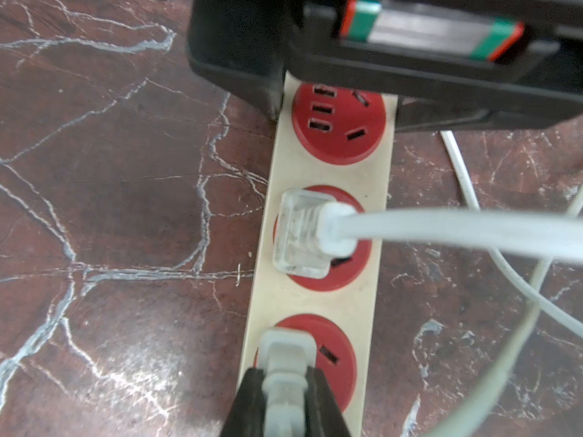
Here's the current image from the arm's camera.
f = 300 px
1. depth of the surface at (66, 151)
About 130 millimetres from the camera.
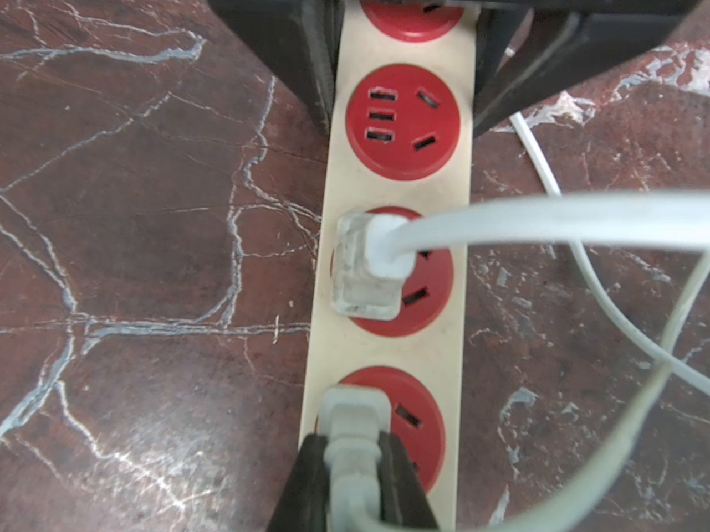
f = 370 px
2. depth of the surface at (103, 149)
About 138 millimetres from the camera.
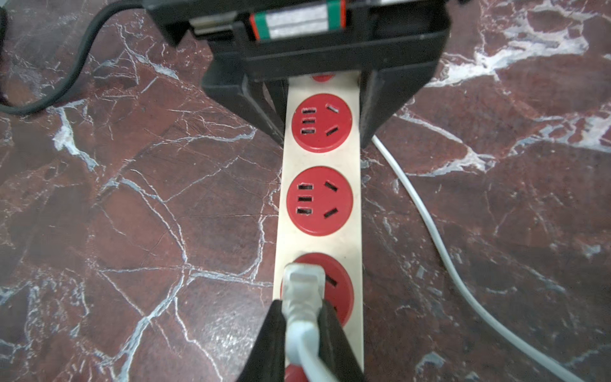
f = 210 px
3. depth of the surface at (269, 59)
About 78 millimetres from the camera.
